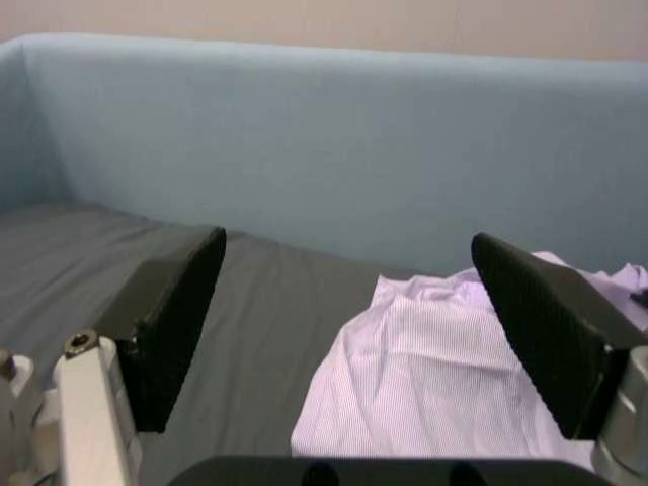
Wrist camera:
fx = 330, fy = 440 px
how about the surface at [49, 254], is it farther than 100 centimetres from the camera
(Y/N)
N.

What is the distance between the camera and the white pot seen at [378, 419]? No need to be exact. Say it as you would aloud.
White pot not found.

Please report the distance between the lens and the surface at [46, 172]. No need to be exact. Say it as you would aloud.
One hundred five centimetres.

